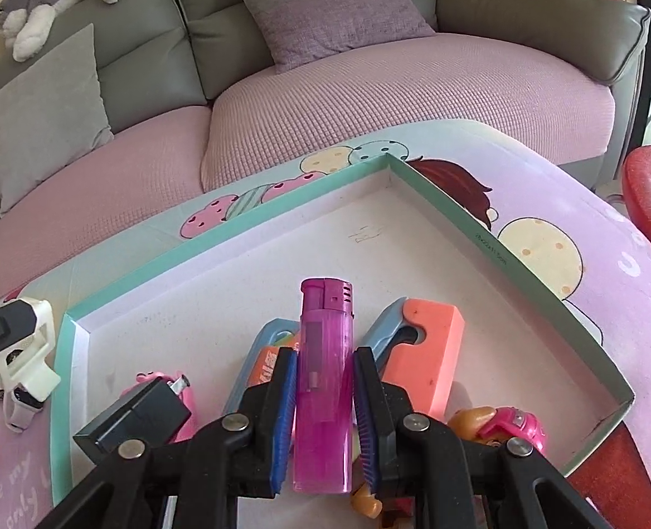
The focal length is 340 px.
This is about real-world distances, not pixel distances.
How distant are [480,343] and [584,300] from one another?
0.072m

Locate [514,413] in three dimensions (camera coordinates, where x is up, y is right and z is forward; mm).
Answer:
(-56, 71, 106)

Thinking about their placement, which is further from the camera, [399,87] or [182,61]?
[182,61]

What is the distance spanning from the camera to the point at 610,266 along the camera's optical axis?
16.5 cm

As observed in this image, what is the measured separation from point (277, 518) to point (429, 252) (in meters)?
0.177

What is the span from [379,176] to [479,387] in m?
0.171

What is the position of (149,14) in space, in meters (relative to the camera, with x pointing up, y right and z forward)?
(0.714, -0.497, 0.687)

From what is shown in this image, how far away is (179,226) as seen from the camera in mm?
314

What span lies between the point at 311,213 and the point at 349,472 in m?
0.189

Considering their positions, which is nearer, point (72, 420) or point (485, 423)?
point (485, 423)

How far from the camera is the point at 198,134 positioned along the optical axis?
2.026ft

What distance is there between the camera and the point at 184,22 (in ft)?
2.430

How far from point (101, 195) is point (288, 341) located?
45.9 centimetres

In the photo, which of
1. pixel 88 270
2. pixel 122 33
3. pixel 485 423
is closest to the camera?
pixel 485 423

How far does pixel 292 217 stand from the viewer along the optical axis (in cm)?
25.3

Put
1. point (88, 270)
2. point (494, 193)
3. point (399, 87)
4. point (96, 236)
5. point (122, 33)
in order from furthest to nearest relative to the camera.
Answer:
point (122, 33)
point (399, 87)
point (96, 236)
point (88, 270)
point (494, 193)

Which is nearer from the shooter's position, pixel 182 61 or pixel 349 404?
pixel 349 404

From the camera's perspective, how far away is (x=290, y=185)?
0.311m

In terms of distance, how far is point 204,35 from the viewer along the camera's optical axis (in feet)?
2.381

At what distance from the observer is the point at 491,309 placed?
175mm

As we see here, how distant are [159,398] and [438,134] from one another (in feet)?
1.100

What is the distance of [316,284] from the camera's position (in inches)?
5.15

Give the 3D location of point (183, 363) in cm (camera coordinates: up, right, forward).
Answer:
(-6.3, -9.0, 19.8)
